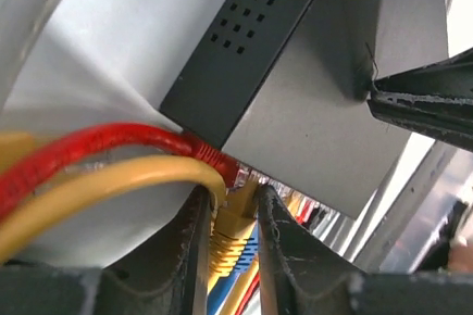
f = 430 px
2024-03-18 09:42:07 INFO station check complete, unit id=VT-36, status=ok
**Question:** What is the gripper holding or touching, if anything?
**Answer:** The gripper is holding the end of a yellow cable.

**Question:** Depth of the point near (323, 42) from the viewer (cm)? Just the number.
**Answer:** 11.9

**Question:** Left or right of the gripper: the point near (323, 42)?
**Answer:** right

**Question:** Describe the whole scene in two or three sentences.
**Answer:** Dark gripper fingers are closed around the end of a yellow cable, close to a grey box-shaped device with a dark, perforated side. A red cable runs beside the yellow one to the same device, and more coloured cables, including a blue one, are visible below. The background is pale and blurry, with a dark pointed object at the right.

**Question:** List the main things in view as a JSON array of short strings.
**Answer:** ["yellow cable", "red cable", "blue cable", "grey box-shaped device", "black gripper fingers", "dark pointed object"]

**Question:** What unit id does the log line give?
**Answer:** VT-36

